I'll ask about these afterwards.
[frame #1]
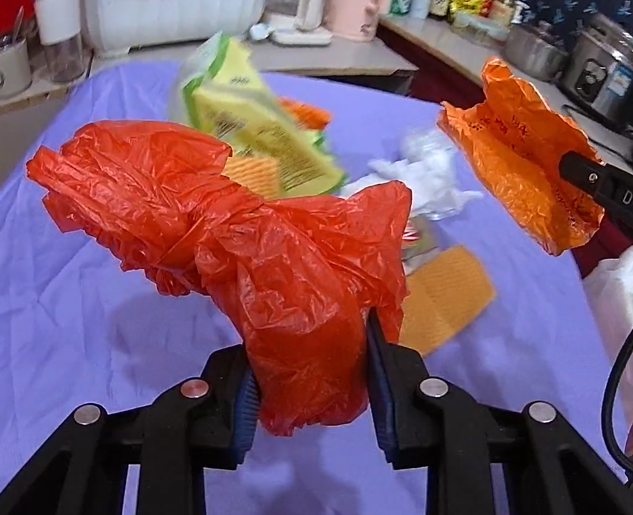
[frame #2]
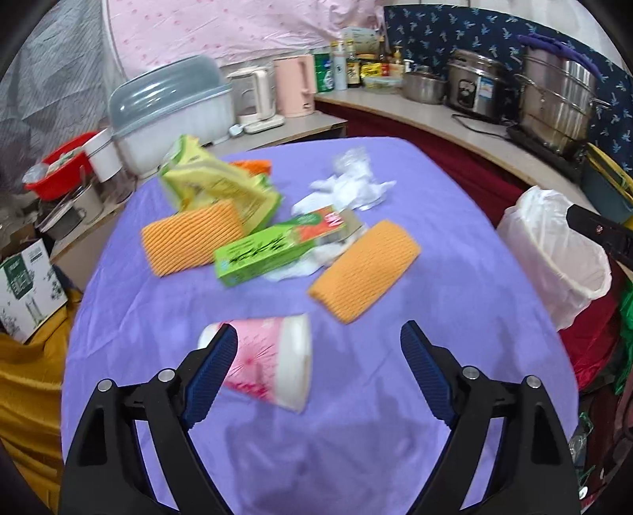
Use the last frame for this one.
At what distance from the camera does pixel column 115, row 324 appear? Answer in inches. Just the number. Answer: 8.8
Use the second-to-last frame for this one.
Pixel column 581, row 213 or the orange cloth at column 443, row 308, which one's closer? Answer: pixel column 581, row 213
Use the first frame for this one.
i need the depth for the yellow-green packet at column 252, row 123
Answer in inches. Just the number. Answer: 9.5
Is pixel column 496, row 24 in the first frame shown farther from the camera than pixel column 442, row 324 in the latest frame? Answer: Yep.
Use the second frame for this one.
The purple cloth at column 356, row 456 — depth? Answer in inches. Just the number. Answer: 5.7
